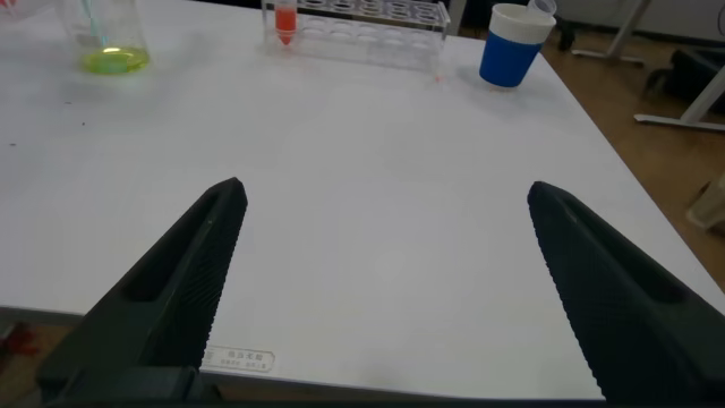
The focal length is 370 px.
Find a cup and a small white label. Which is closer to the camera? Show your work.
Cup: at (519, 28), depth ≈ 43.7 cm
Small white label: at (222, 357), depth ≈ 21.4 cm
Comparison: 21.4 < 43.7
Answer: small white label
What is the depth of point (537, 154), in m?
0.401
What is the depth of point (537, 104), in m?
0.483
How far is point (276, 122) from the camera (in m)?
0.388
